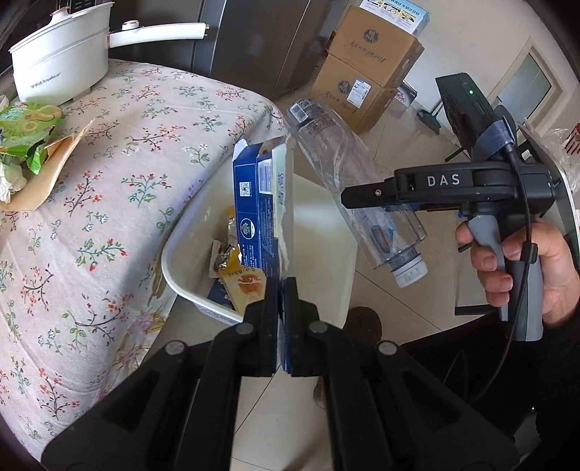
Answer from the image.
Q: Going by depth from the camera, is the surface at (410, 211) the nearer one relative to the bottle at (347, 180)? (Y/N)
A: Y.
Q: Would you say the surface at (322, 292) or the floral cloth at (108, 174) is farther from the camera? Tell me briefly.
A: Farther: the surface at (322, 292)
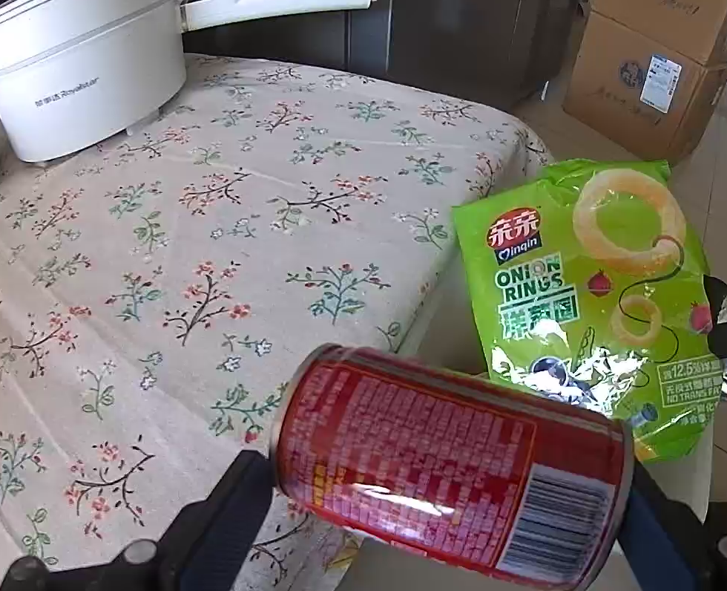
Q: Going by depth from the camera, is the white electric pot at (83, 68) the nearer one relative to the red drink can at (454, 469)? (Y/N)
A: N.
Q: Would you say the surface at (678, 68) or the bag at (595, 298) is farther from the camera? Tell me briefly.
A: Farther: the surface at (678, 68)
